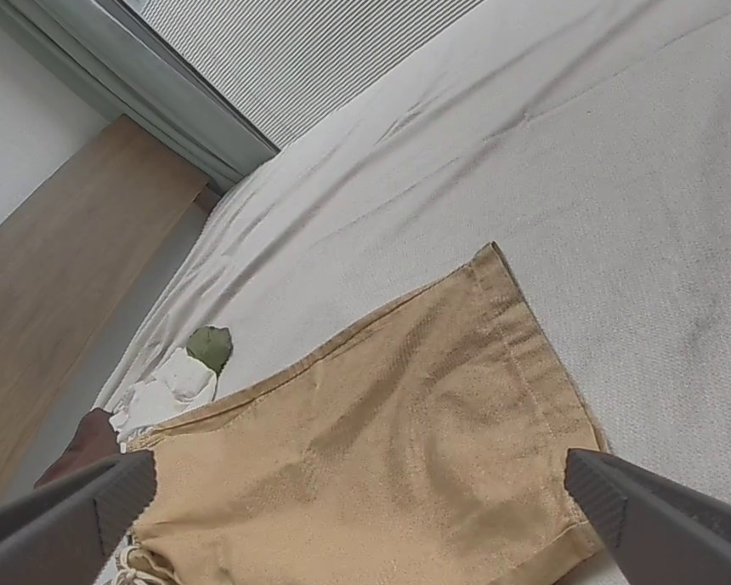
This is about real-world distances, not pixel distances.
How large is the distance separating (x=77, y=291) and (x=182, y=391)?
0.74 meters

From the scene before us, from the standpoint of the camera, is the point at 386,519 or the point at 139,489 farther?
the point at 386,519

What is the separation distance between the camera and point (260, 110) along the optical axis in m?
1.37

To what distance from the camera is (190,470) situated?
0.41 metres

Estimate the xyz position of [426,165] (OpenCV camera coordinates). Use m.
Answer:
(0.075, -0.153, 0.519)

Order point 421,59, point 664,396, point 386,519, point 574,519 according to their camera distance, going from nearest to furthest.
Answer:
point 574,519 < point 664,396 < point 386,519 < point 421,59

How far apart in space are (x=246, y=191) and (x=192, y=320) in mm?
585

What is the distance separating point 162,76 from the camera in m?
1.19

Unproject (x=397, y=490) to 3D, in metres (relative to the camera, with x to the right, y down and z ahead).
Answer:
(0.020, 0.125, 0.270)

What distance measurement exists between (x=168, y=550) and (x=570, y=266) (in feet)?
1.21

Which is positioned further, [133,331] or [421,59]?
[133,331]

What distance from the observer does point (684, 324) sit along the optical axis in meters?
0.20

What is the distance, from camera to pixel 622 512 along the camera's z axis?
7.2 cm

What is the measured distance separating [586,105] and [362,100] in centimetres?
73.5

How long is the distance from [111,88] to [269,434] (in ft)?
4.41

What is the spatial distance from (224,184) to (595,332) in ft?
4.75

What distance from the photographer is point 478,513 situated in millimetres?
206

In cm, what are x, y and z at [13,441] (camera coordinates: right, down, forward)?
(-80.8, 36.9, 83.5)

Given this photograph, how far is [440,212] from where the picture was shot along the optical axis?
430 mm

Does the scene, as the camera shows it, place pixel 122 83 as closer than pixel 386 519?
No

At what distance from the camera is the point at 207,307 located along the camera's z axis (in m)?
0.78

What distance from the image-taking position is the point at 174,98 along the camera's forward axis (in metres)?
1.23

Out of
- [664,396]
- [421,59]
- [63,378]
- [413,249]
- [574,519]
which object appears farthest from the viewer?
[63,378]
